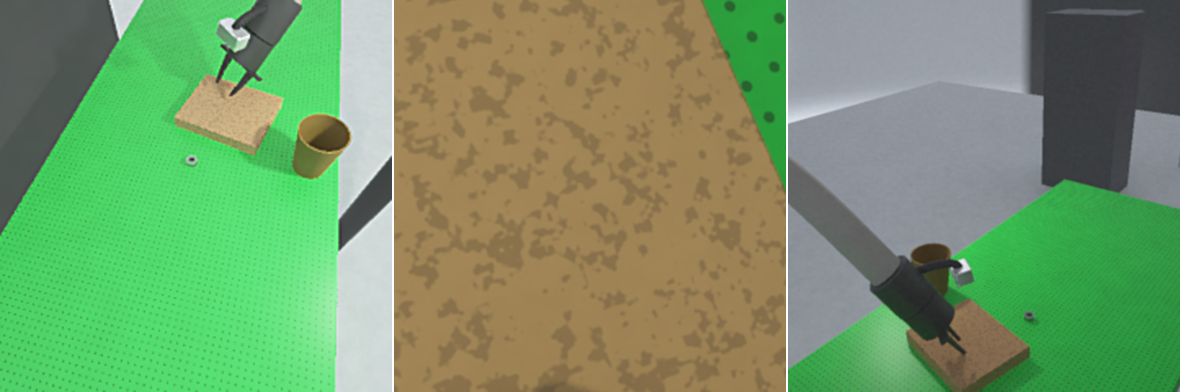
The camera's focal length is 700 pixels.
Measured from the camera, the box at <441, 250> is 13.1 cm away.
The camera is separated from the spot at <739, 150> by 14.7 cm.
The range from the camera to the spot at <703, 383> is 13.5 cm.
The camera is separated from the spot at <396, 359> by 12.6 cm.
